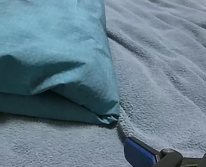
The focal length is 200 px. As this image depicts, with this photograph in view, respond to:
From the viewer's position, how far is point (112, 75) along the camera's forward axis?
0.760ft

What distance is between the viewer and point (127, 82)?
0.266 metres

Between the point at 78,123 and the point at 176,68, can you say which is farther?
the point at 176,68

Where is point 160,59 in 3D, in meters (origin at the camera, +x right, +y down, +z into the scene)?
(0.095, -0.038, 0.327)

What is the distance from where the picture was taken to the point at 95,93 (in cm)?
20.4

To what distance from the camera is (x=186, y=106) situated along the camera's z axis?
0.235 m

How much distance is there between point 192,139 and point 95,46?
0.486 ft

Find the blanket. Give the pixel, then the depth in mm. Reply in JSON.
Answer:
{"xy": [195, 62], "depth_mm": 348}

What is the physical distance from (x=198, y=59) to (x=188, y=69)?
0.065 meters

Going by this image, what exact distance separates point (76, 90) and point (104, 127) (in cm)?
5.0

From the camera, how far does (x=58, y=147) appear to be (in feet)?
0.601

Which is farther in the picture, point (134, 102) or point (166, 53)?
point (166, 53)

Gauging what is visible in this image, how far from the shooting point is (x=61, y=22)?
0.245m

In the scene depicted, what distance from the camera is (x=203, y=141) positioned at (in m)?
0.193

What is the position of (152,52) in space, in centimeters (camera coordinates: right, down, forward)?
(8.6, -5.3, 34.6)

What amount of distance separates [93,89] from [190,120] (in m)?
0.116

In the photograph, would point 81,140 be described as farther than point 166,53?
No

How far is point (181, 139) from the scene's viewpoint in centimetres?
19.5
